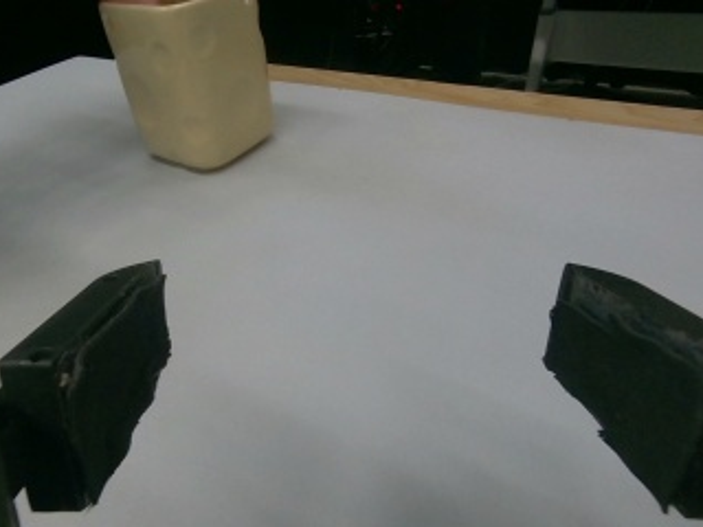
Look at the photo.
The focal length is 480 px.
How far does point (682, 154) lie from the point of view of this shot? 32.6 cm
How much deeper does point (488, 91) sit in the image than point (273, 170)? 10.5 cm
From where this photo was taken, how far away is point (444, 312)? 22.6 cm
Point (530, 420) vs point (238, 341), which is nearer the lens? Point (530, 420)
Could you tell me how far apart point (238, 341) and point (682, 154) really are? 30.5 cm
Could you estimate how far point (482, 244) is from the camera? 26.4 cm
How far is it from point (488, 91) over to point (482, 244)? 24.0 cm
